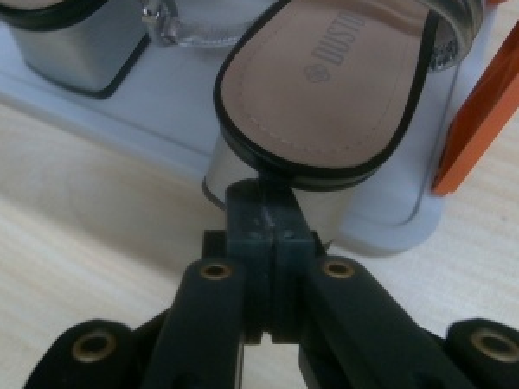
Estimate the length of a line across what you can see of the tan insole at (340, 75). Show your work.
True span ≈ 4.5 cm
Endpoints: (257, 34), (404, 107)
Span in the image = √((404 − 257)² + (107 − 34)²) = 164 px
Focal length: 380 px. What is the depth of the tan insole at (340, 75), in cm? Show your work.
Distance = focal length × true span / span in the image = 380 × 4.5 / 164 = 10.4 cm
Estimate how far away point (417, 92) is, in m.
0.095
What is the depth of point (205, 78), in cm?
17.6
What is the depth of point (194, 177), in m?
0.162
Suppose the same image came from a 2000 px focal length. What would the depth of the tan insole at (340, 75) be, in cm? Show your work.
Distance = focal length × true span / span in the image = 2000 × 4.5 / 164 = 54.9 cm
